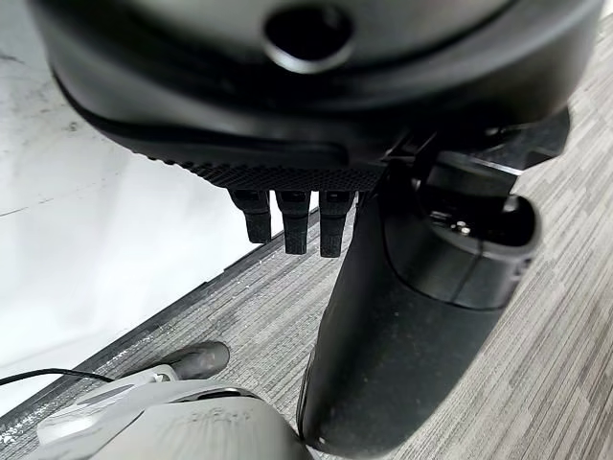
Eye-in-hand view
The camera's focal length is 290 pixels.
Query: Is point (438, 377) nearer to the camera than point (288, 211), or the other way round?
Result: Point (438, 377).
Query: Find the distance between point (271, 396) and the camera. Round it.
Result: 58 cm.
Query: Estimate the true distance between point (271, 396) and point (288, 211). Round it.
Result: 55 cm.
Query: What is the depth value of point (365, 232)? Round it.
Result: 6 cm.
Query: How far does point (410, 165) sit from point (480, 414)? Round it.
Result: 93 cm.
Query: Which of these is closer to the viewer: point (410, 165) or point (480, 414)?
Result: Point (410, 165).
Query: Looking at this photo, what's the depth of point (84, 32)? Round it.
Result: 4 cm.
